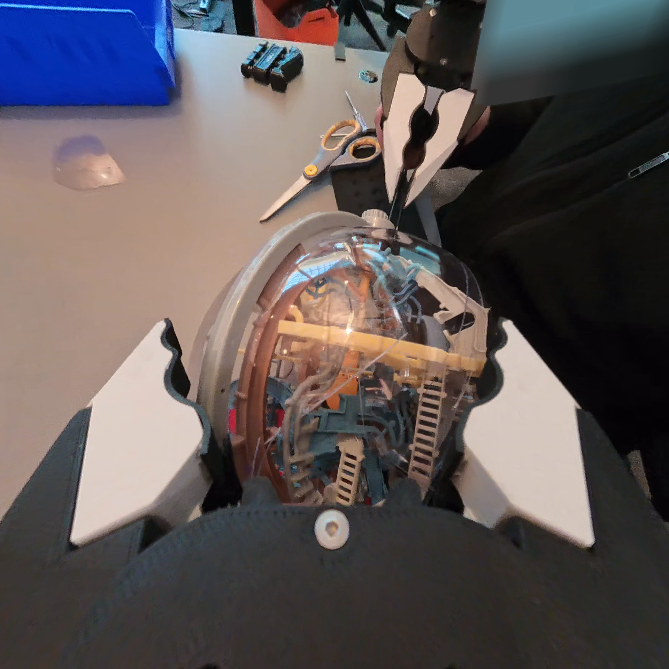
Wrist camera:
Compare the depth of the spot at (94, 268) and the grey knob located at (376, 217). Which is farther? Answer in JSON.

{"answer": "spot at (94, 268)"}

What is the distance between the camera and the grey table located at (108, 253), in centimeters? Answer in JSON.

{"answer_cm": 31.9}

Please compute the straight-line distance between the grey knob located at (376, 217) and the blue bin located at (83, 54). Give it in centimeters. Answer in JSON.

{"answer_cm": 44.1}

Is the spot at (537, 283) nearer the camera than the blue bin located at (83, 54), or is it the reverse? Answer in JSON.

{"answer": "spot at (537, 283)"}

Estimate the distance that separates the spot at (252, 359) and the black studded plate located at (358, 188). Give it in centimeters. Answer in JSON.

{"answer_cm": 33.1}

